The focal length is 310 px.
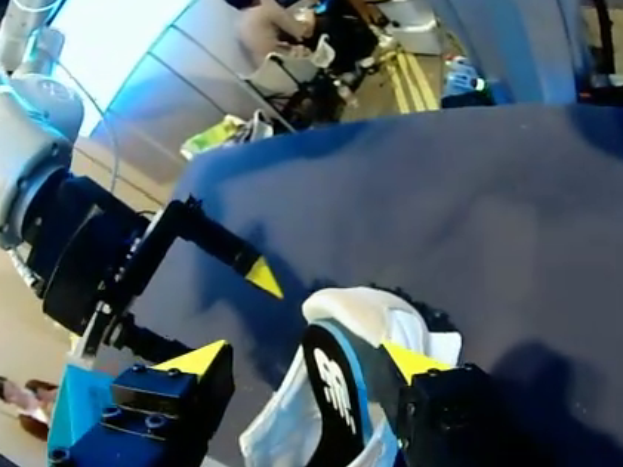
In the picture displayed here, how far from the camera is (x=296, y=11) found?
2.051 meters

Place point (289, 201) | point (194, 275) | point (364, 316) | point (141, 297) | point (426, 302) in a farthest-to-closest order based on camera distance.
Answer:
point (141, 297) → point (194, 275) → point (289, 201) → point (426, 302) → point (364, 316)

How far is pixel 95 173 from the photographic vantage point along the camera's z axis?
69.49 inches

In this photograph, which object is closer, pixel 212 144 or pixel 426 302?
pixel 426 302

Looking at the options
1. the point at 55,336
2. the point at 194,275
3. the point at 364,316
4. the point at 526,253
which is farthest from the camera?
the point at 55,336

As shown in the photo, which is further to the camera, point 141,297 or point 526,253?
point 141,297

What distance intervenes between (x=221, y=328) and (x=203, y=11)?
6.881ft

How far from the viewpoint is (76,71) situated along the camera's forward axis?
1.230 metres

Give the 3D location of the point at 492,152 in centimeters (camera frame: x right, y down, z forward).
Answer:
(18.4, -8.1, 27.3)

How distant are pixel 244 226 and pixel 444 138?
1.111ft

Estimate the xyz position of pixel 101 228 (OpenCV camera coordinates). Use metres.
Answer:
(-0.110, -0.002, 0.137)

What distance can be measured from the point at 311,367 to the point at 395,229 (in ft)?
0.568

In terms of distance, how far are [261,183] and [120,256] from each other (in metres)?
0.420

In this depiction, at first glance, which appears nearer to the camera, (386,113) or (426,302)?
(426,302)

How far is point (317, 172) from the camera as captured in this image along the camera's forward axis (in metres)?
0.454

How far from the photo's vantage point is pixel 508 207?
239mm

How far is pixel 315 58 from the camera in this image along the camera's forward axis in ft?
5.622

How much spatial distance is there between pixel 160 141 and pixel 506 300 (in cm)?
213.9

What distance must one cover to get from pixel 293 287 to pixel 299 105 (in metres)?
1.931

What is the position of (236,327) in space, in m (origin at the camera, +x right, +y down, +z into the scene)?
(-0.102, 0.128, 0.403)

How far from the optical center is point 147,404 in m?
0.070

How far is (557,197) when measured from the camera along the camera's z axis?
0.208 meters

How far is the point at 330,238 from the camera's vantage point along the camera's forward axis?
369mm
